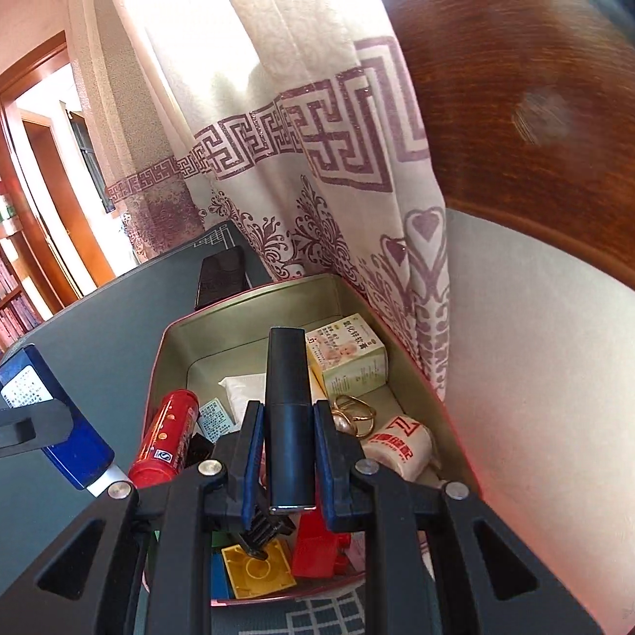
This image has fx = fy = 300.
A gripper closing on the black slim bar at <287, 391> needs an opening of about 2 centimetres.
